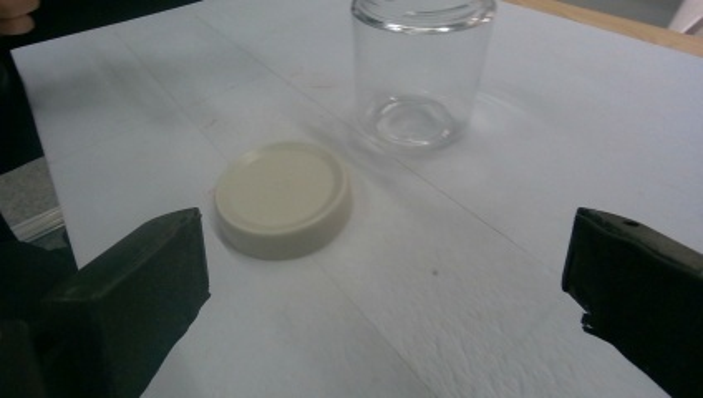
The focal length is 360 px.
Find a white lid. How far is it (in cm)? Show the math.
Position in the image: (284, 191)
Endpoints: (220, 216), (349, 184)
Span in the image = √((349 - 220)² + (216 - 184)²) = 133 px
Real span ≈ 7.6 cm
Distance = focal length · real span / span in the image = 360 · 7.6 / 133 = 20.6 cm
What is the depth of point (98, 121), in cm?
30.7
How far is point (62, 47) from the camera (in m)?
0.402
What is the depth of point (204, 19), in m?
0.445
